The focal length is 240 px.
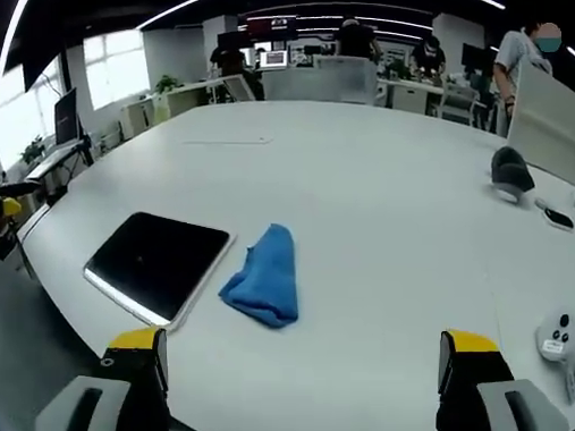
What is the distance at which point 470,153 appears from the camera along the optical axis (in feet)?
1.807

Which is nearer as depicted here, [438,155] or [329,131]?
[438,155]

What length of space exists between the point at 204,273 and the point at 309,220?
161 millimetres

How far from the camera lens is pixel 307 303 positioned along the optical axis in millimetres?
232

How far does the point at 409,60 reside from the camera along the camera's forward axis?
3084mm

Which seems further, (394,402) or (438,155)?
(438,155)

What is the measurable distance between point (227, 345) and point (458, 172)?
0.571 metres

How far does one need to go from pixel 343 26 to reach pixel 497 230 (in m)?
2.552

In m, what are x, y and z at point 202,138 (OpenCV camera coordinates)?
(-0.277, -0.252, 0.718)

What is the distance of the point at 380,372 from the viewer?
0.165 metres

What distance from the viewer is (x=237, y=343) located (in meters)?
0.200

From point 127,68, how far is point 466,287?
18.124ft

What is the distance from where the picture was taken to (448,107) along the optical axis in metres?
2.199

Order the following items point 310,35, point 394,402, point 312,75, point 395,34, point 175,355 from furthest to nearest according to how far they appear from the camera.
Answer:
point 310,35 → point 395,34 → point 312,75 → point 175,355 → point 394,402

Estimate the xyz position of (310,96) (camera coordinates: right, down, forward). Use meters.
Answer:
(0.134, -0.719, 1.317)

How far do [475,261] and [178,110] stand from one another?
4.014 meters

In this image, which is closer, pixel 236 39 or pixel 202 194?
pixel 202 194

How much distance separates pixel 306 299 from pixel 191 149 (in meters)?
0.585

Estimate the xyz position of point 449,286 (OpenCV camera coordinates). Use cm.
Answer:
(19.1, 8.2, 22.6)

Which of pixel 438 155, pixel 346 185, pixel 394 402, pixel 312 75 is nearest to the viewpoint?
pixel 394 402

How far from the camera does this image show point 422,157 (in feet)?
1.689

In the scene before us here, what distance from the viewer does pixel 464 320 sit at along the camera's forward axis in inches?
7.39

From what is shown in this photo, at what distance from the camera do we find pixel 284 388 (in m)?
0.163
